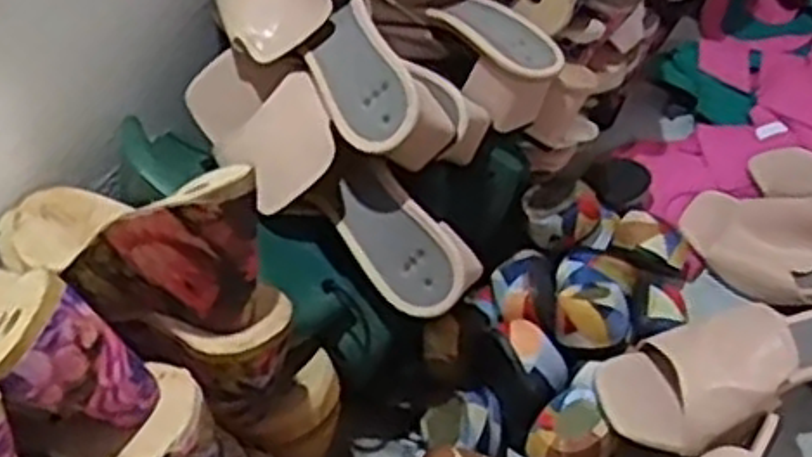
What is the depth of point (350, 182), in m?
0.64
